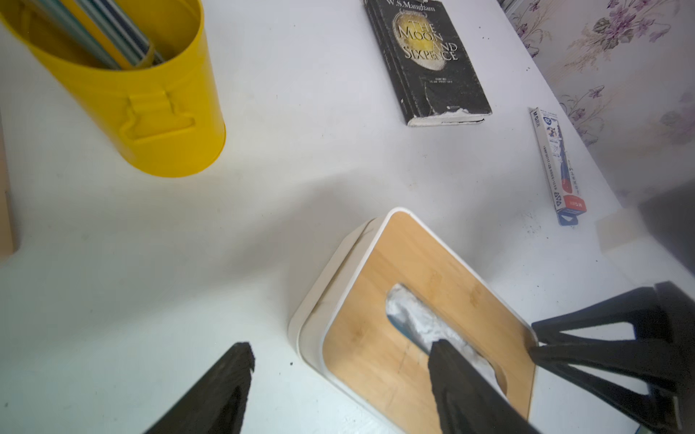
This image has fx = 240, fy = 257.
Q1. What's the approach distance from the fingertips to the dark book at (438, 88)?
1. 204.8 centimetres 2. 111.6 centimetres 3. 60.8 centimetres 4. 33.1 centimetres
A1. 4. 33.1 centimetres

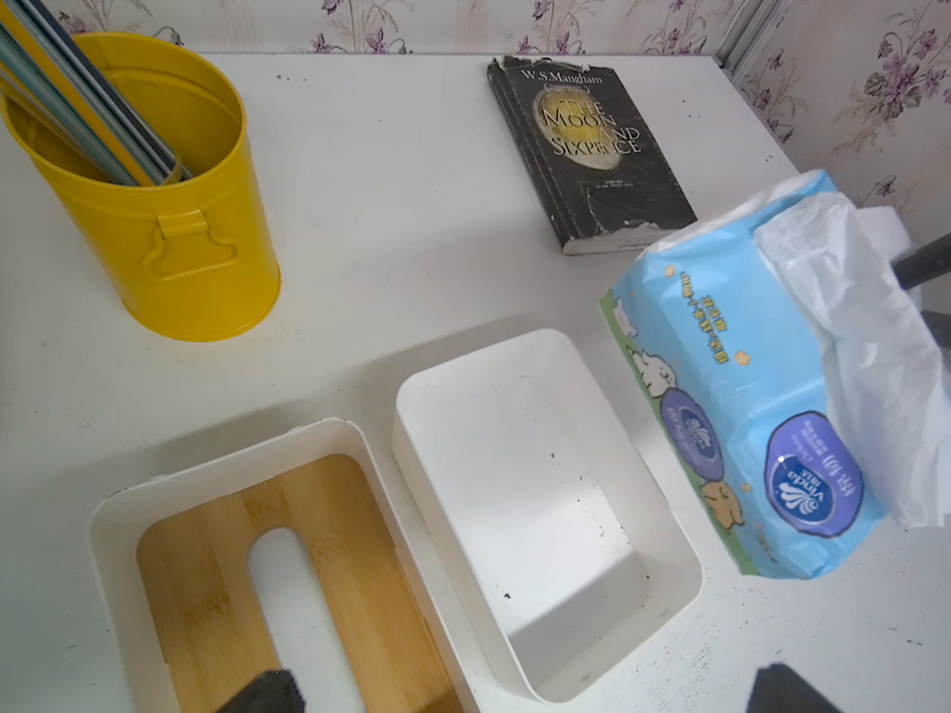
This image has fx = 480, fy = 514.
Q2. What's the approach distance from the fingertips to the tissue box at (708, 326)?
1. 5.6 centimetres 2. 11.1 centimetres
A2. 2. 11.1 centimetres

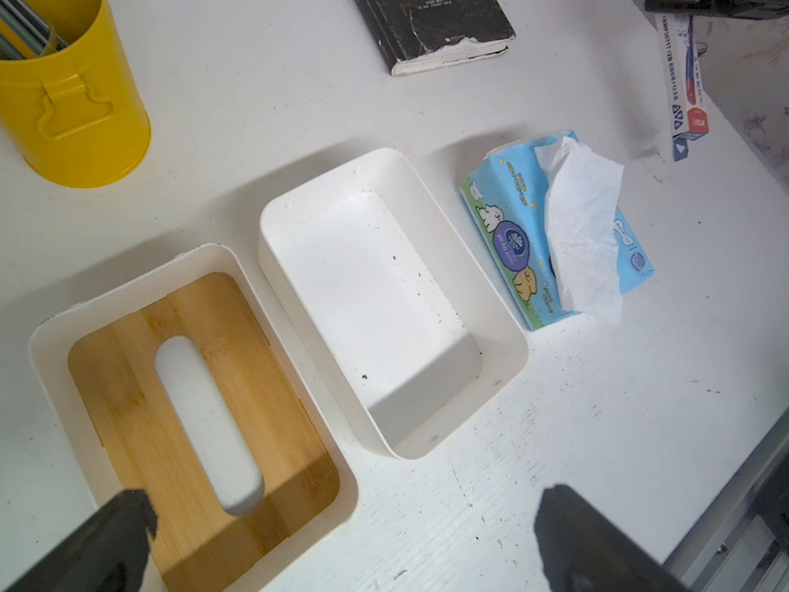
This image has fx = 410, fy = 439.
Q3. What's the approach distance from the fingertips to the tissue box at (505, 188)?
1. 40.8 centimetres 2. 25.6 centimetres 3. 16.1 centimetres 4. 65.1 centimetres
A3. 2. 25.6 centimetres

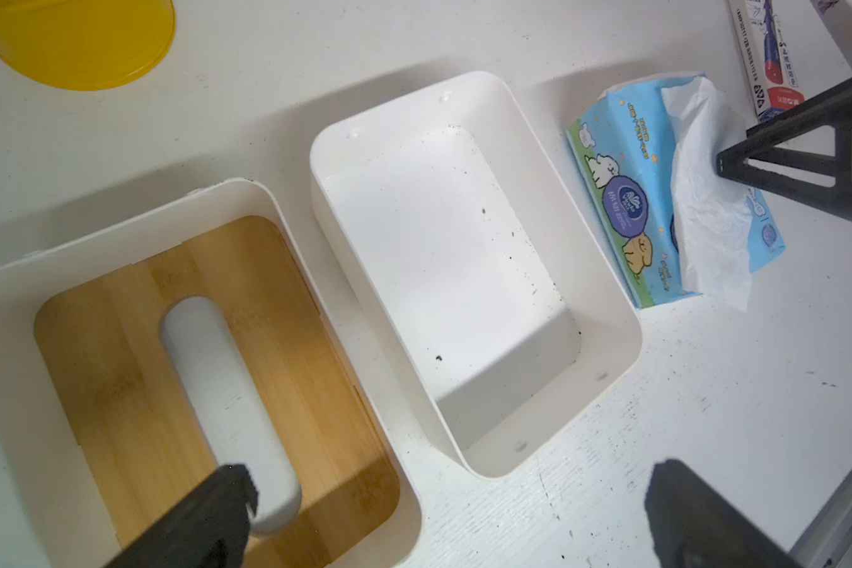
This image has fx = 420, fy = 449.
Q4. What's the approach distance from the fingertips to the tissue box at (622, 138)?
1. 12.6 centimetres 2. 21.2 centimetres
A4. 2. 21.2 centimetres

